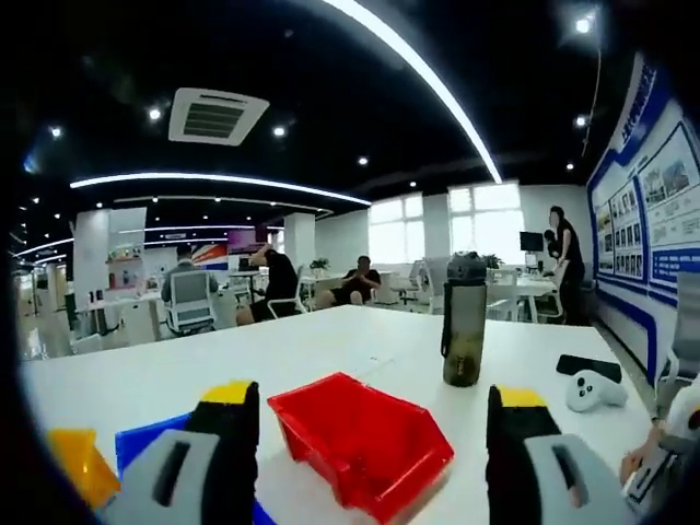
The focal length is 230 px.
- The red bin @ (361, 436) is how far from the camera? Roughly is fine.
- About 0.23m from the camera.
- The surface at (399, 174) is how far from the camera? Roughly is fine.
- About 4.28m from the camera.
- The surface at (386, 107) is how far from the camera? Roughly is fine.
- About 2.17m from the camera.
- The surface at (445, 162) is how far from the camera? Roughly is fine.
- About 3.67m from the camera.
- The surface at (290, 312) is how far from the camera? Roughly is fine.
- About 2.18m from the camera.
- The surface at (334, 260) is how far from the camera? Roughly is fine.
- About 5.97m from the camera.
